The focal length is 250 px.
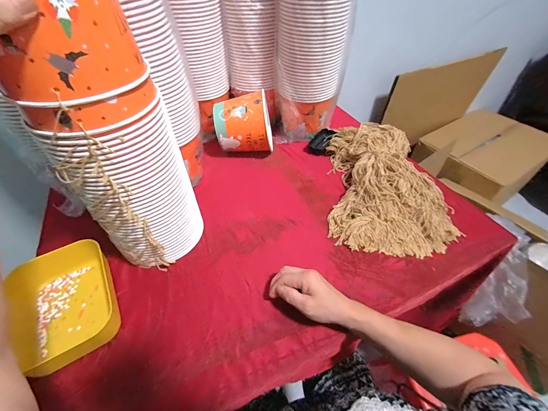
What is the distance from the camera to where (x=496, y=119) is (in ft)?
5.273

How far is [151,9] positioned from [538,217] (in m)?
2.461

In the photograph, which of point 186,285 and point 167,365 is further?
point 186,285

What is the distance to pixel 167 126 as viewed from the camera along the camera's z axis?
398 millimetres

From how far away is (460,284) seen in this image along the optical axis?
2.307 ft

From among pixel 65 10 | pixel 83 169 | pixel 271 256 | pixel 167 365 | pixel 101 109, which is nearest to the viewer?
pixel 65 10

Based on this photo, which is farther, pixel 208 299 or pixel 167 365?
pixel 208 299

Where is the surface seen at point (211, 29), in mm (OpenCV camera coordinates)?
(-150, -427, 610)

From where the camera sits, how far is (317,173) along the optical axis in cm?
67.6

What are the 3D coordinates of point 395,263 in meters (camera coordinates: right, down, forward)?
(0.236, 0.113, 0.488)

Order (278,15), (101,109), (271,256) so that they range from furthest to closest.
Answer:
(278,15)
(271,256)
(101,109)

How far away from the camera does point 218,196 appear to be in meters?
0.624

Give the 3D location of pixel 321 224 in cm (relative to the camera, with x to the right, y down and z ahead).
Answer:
(10.5, 4.1, 56.0)

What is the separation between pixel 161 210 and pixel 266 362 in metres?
0.300

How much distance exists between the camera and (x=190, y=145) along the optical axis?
1.864 ft

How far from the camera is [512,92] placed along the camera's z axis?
1.766 m

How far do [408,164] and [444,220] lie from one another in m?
0.146

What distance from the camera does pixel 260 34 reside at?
0.622 m

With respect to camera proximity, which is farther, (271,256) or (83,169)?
(271,256)

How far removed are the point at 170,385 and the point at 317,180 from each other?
1.665 ft

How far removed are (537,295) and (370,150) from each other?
578mm

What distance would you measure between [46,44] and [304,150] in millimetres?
595

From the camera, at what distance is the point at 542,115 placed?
5.514ft
